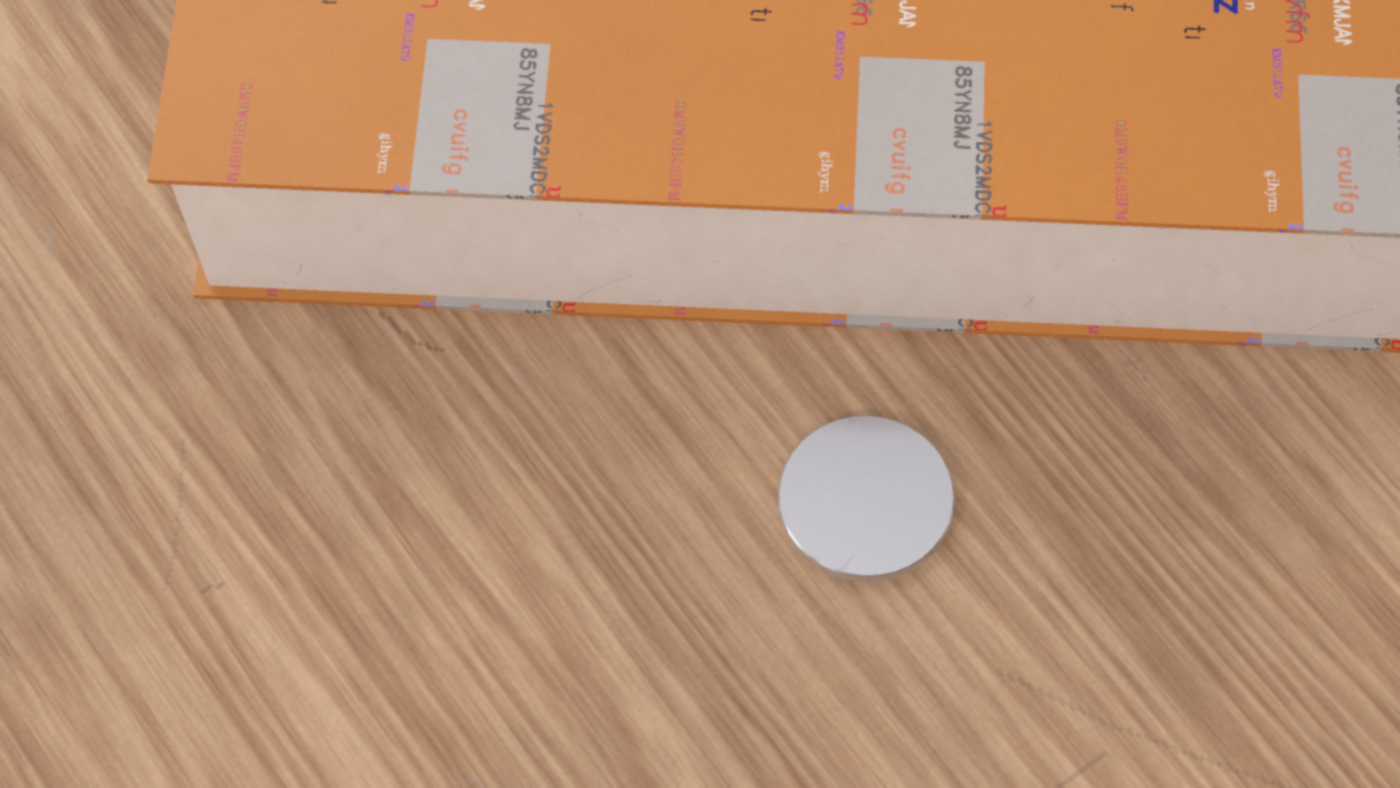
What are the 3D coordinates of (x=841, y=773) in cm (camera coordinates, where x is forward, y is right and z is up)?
(33.5, 1.7, -4.6)

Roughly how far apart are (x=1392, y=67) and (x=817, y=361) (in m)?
0.080

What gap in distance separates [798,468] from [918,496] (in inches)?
0.61

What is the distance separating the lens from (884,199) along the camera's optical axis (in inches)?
13.10

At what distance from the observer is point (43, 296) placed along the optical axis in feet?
1.196

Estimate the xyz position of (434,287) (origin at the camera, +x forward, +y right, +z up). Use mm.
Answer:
(360, -34, 14)

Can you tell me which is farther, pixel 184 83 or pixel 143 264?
pixel 143 264

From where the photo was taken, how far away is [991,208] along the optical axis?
1.089ft

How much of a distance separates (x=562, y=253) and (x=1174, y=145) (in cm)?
7.7

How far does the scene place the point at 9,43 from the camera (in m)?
0.381

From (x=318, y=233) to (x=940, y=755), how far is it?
10.1cm

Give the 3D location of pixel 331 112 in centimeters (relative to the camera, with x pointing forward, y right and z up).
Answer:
(33.9, -4.5, 3.4)

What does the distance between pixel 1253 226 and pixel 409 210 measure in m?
0.102

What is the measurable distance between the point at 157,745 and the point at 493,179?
80mm

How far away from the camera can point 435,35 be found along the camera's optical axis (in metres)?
0.344

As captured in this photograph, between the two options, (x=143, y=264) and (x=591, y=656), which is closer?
(x=591, y=656)

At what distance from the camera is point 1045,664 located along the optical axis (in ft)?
1.117

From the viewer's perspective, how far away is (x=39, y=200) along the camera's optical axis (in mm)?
371

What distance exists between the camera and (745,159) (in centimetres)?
33.5

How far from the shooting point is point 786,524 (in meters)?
0.347
